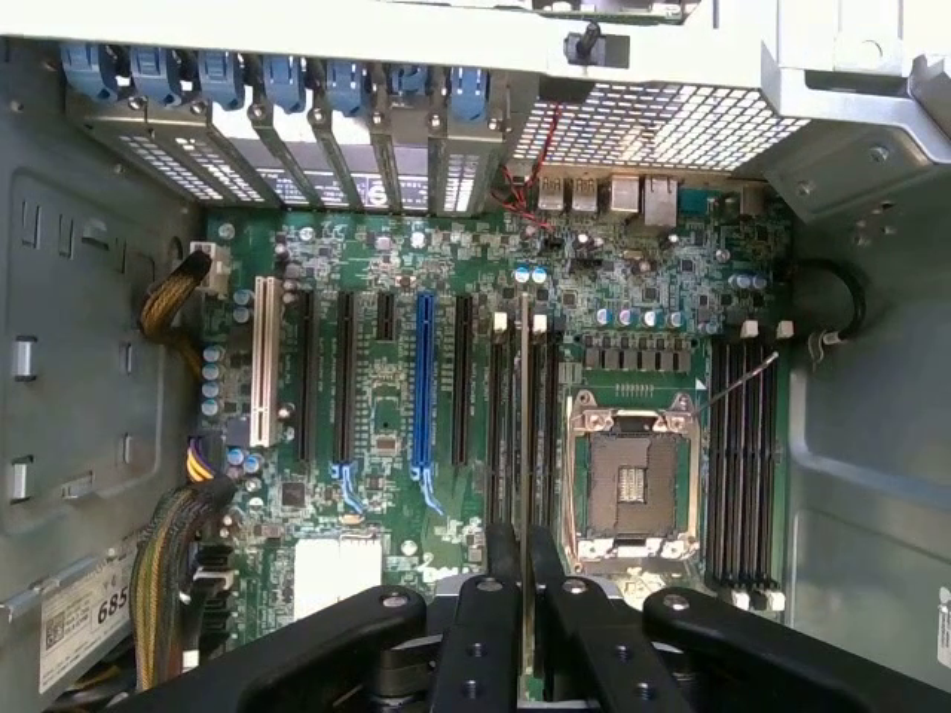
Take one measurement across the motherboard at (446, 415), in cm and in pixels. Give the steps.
Physical size ~ 32.0 cm
Edge pixels: (201, 428), (785, 399)
Apparent size = sqrt((785 - 201)**2 + (428 - 399)**2) = 585 px
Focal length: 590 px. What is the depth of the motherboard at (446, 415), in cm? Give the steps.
Depth = focal length * physical size / apparent size = 590 * 32.0 / 585 = 32.3 cm
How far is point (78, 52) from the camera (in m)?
0.180
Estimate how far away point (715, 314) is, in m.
0.328
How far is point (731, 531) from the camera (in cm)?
32.3
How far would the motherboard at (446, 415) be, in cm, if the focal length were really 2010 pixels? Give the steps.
Depth = focal length * physical size / apparent size = 2010 * 32.0 / 585 = 109.9 cm
